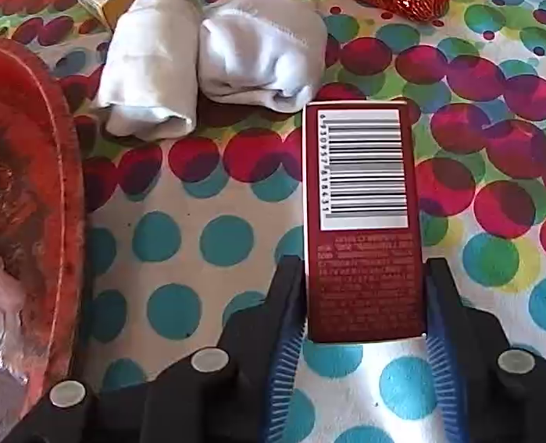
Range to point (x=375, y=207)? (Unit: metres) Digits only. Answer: 0.111
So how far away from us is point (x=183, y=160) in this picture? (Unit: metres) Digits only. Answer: 0.232
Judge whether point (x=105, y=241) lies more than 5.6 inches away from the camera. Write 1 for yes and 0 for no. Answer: 1
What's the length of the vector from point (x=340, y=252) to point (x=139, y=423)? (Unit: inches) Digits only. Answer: 2.4
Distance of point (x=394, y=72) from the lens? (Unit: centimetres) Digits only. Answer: 23.2
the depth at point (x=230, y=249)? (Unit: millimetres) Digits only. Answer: 208
